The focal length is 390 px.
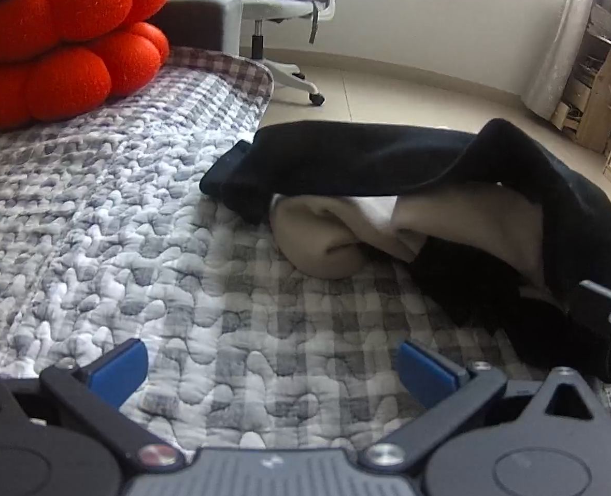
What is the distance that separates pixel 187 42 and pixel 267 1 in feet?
2.320

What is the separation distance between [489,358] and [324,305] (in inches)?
4.78

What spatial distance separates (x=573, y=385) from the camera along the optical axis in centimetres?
7.9

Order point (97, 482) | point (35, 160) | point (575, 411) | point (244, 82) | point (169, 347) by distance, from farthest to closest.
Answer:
1. point (244, 82)
2. point (35, 160)
3. point (169, 347)
4. point (575, 411)
5. point (97, 482)

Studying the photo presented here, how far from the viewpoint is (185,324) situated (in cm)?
22.3

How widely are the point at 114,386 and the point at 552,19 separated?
2.813m

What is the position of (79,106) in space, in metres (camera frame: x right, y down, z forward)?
(-0.319, -0.204, 0.457)

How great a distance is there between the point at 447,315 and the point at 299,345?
110mm

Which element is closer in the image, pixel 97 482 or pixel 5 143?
pixel 97 482

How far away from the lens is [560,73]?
180.5cm

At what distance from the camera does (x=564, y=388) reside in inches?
3.18

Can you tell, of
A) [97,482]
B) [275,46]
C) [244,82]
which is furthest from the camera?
[275,46]

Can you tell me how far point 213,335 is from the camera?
22.3 centimetres

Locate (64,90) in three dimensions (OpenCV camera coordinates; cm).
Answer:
(-33.1, -22.3, 43.1)

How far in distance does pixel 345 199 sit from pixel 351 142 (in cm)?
4.4

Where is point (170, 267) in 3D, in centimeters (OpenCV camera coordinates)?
(-9.2, 1.3, 25.5)

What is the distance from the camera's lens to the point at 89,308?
22.1 centimetres

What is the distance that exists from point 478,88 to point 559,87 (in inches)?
21.90

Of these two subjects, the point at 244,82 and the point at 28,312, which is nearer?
the point at 28,312

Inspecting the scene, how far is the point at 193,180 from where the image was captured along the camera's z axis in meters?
0.336

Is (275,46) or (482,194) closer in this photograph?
(482,194)

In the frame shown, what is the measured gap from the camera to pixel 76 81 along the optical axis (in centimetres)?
43.8

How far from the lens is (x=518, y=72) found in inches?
81.66
